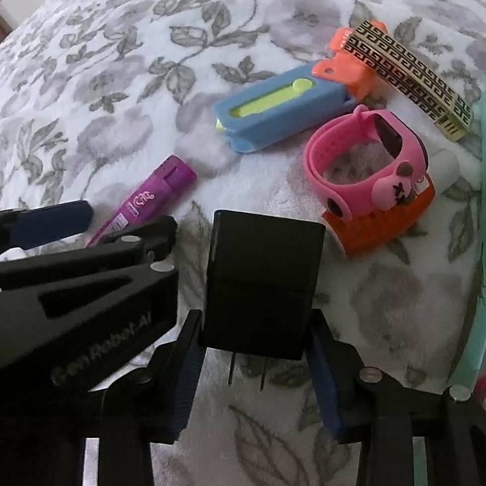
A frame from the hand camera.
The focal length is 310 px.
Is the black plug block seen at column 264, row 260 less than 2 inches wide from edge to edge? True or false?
True
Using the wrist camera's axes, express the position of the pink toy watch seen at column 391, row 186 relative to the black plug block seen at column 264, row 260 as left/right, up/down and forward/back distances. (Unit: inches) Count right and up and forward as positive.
(1.7, 1.0, -0.4)
